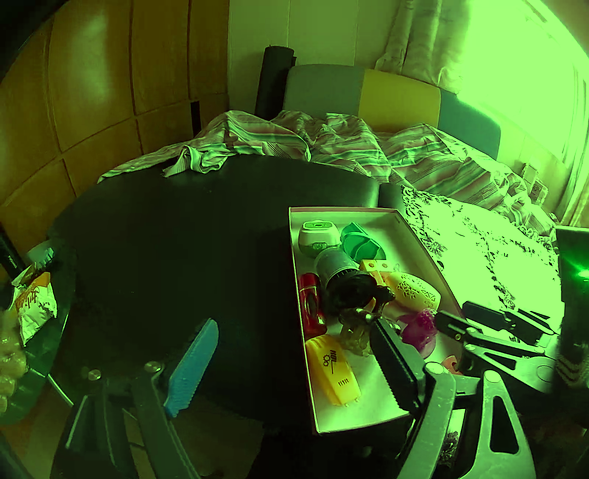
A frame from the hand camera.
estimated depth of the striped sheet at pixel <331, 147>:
0.69 metres
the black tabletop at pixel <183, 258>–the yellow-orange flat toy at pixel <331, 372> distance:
0.25 metres
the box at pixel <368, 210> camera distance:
0.35 metres
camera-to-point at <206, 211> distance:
0.39 metres
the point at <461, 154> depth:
0.58 metres
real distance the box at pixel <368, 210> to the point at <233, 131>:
0.53 metres
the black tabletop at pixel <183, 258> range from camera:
0.30 metres
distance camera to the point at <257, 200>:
0.42 metres
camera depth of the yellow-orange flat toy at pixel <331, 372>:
0.16 metres
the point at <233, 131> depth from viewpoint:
0.63 metres
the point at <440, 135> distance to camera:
0.66 metres
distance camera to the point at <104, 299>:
0.24 metres
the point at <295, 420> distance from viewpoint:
0.16 metres
